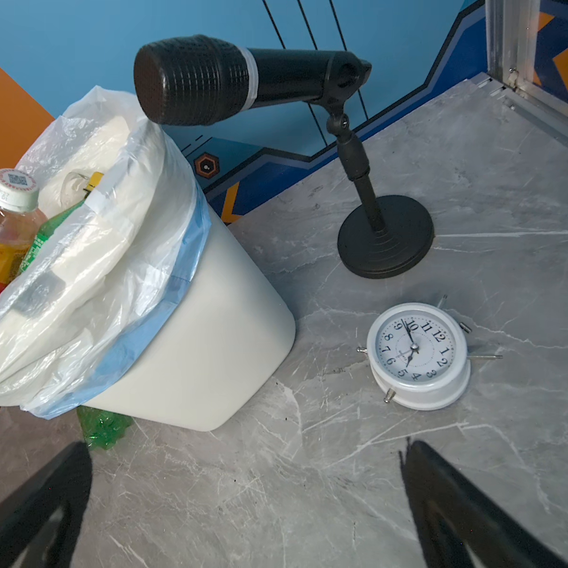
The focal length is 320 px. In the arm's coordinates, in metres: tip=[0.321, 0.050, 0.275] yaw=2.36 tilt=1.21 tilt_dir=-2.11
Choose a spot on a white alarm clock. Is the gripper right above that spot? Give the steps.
White alarm clock: pixel (415, 338)
Where the gripper would land: (411, 511)
Error right in the picture ≈ 0.049 m
Error up in the picture ≈ 0.122 m
Picture right, in the arm's axes = (cos(yaw), sin(yaw)) = (cos(2.36), sin(2.36)) = (-0.710, 0.704)
Picture up, in the arm's axes = (-sin(yaw), cos(yaw)) = (-0.704, -0.710)
Move = error right × picture right + error up × picture up = 0.049 × (-0.710, 0.704) + 0.122 × (-0.704, -0.710) = (-0.121, -0.052) m
Goal = tip + move = (0.321, 0.050) + (-0.121, -0.052) = (0.200, -0.002) m
Distance to move = √((-0.121)² + (-0.052)²) = 0.132 m
Lined up (within 0.02 m)? 0.132 ≥ 0.02, so no
